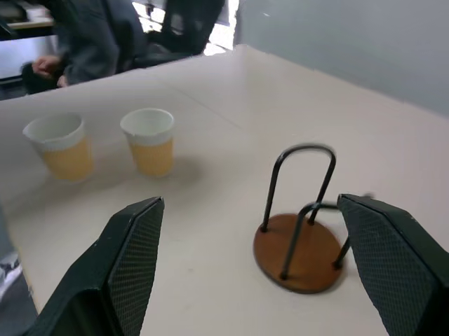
Question: What's the minimum gripper opening that fits around the paper cup @ 145,147?
A) 0.040 metres
B) 0.059 metres
Answer: B) 0.059 metres

Question: how big is the paper cup @ 145,147 lengthwise
A) 0.061 metres
B) 0.095 metres
Answer: B) 0.095 metres

